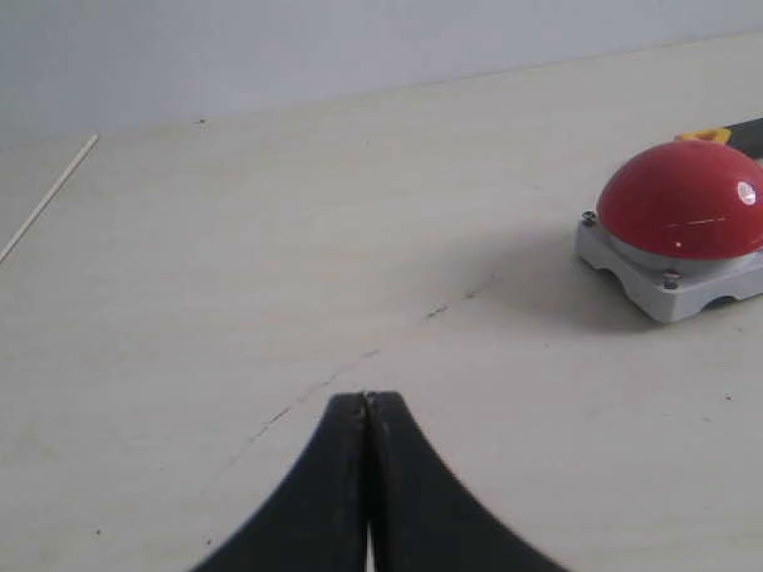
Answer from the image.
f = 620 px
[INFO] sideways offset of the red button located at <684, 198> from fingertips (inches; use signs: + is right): +6.2
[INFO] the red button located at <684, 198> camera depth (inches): 11.9
